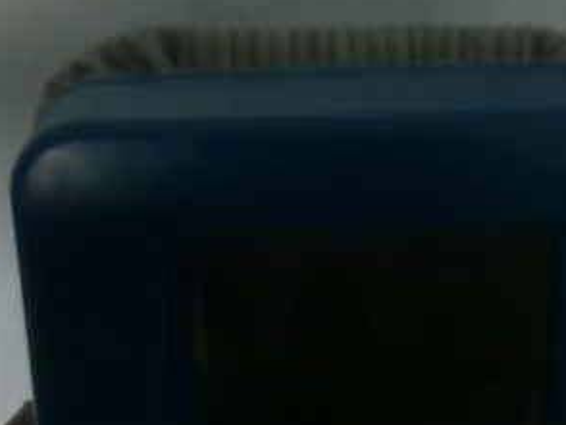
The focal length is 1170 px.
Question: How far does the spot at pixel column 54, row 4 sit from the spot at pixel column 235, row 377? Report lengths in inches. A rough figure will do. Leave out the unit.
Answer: 3

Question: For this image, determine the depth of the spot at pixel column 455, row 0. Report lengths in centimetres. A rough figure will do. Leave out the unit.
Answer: 16

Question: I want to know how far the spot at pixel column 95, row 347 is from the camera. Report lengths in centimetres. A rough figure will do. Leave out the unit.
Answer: 10

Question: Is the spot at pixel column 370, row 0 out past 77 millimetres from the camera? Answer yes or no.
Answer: yes

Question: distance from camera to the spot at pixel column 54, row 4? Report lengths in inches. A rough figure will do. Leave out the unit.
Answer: 6

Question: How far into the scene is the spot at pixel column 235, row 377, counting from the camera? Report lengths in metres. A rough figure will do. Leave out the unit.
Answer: 0.10

